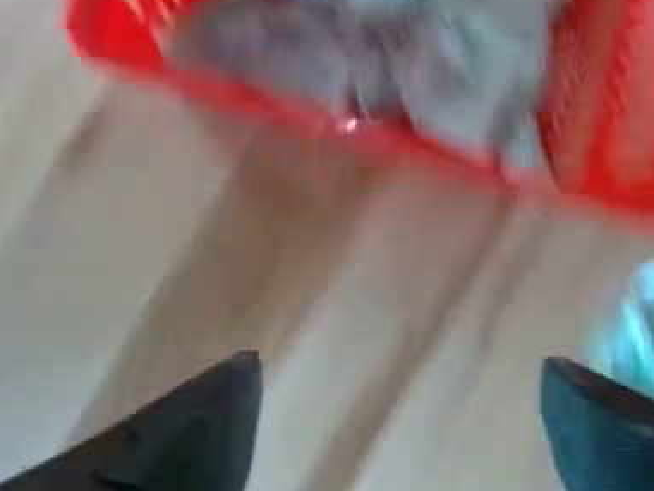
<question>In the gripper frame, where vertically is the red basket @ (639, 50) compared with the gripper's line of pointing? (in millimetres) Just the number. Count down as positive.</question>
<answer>-66</answer>
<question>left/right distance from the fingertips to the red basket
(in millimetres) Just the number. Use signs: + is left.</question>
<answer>-72</answer>
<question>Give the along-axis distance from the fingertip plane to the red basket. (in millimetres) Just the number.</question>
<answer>80</answer>
